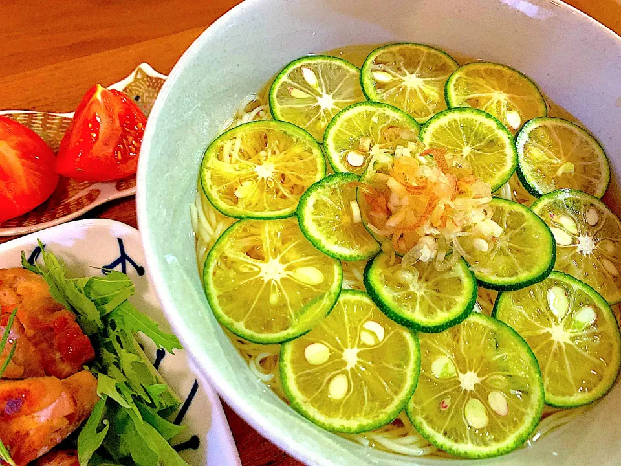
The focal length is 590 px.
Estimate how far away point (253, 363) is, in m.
0.185
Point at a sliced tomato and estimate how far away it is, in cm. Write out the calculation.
Location: (101, 137)
Edges: (79, 178), (125, 96)
Apparent size = √((125 - 79)² + (178 - 96)²) = 94 px
True size ≈ 3.8 cm
Depth = focal length · true size / apparent size = 590 · 3.8 / 94 = 23.9 cm
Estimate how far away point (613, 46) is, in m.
0.204
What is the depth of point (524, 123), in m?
0.220
